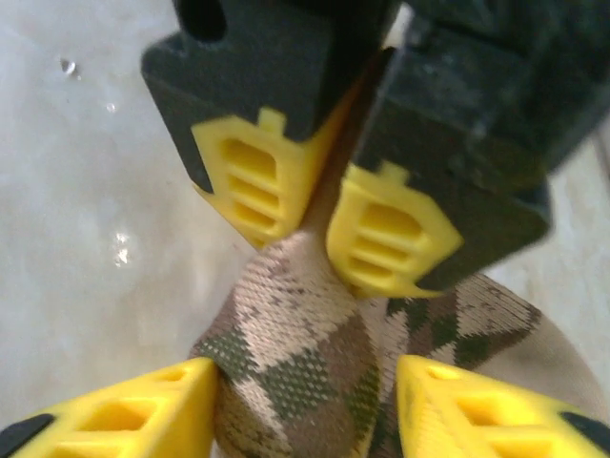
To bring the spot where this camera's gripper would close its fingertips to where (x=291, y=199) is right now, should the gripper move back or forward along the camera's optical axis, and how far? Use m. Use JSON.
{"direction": "back", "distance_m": 0.027}

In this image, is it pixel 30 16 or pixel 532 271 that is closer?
pixel 30 16

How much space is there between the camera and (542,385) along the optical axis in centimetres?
14.5

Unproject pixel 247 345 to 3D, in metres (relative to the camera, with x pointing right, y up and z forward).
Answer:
(-0.013, -0.025, 0.084)

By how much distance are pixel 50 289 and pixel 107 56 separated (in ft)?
0.219

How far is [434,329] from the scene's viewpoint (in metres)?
0.129

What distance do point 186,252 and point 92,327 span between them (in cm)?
3.0

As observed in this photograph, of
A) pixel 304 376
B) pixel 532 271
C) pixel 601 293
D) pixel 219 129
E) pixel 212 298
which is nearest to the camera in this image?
pixel 219 129

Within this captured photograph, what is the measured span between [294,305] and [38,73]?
0.091m

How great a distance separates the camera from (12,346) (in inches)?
3.43

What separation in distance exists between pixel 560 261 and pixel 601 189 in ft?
0.232

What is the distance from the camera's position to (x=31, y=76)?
0.319ft

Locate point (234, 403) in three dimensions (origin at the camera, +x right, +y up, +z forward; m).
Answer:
(-0.016, -0.038, 0.084)

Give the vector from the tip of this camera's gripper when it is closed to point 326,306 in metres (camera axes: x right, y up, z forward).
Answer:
(0.004, 0.019, -0.008)

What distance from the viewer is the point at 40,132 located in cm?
9.6

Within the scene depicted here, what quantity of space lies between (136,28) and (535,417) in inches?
5.45

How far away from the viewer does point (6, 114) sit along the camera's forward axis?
9.4cm

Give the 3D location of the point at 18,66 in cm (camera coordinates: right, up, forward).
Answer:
(-7.4, 4.3, 9.6)

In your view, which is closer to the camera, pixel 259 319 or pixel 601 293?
pixel 259 319

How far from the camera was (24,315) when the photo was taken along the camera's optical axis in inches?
3.51

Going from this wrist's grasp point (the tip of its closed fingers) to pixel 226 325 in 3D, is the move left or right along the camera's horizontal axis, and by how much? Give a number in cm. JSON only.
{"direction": "left", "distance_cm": 1.9}

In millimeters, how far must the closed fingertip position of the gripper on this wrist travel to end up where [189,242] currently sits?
50

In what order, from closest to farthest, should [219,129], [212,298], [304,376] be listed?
[219,129] → [304,376] → [212,298]

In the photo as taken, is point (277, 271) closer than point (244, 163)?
No

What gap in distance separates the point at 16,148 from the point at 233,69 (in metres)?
0.082

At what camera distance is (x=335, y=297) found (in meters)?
0.086

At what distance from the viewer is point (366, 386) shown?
0.289 ft
